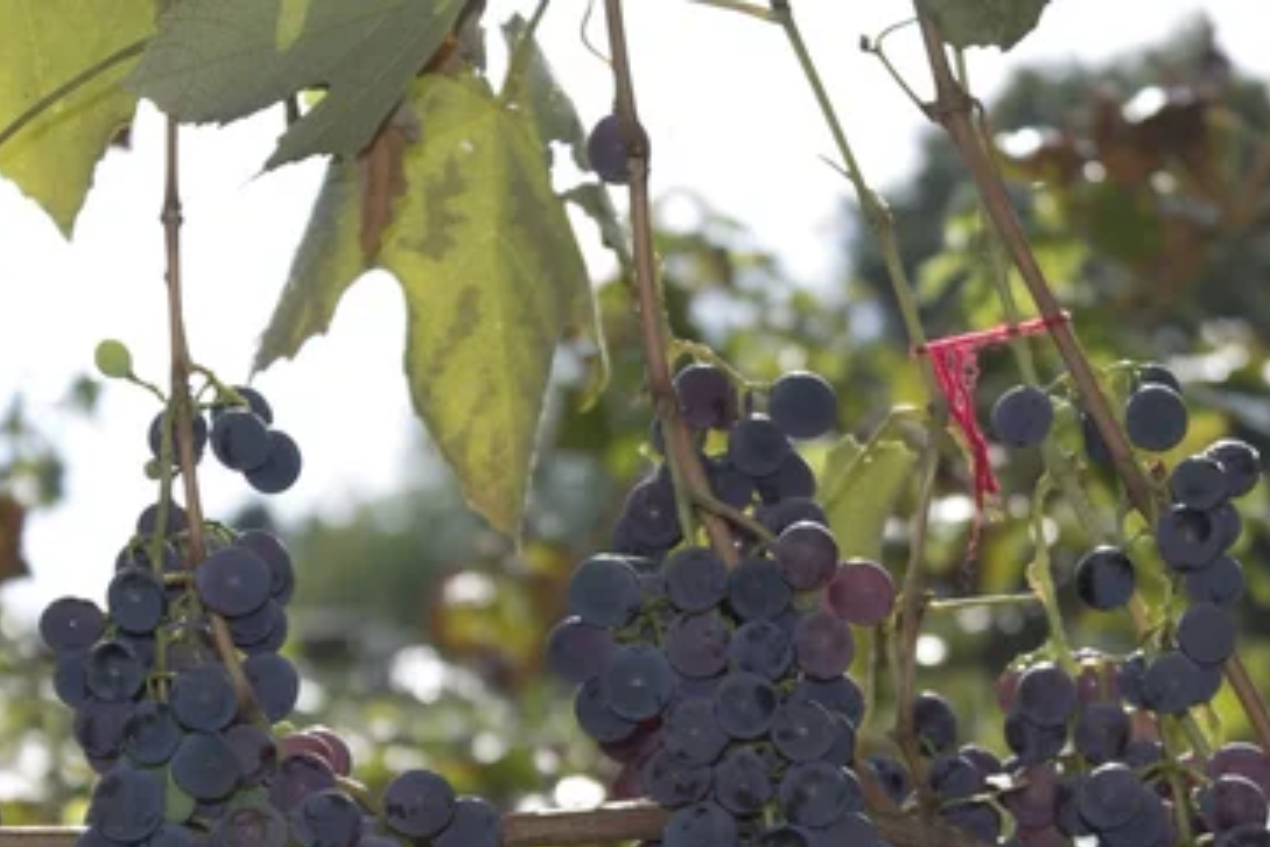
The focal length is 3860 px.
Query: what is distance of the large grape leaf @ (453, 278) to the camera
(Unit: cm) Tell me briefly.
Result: I'd say 92.3 centimetres.
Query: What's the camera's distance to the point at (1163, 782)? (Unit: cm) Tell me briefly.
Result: It's 84.0 centimetres away.
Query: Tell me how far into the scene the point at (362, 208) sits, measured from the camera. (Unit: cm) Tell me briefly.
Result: It's roughly 92.1 centimetres from the lens.
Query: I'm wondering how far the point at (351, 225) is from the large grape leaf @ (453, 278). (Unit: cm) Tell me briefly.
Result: 2.7 centimetres
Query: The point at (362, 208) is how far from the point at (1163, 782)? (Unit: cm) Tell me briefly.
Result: Just about 24.2 centimetres.
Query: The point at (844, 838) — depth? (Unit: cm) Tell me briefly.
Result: I'd say 80.4 centimetres.
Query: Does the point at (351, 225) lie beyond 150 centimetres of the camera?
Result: no
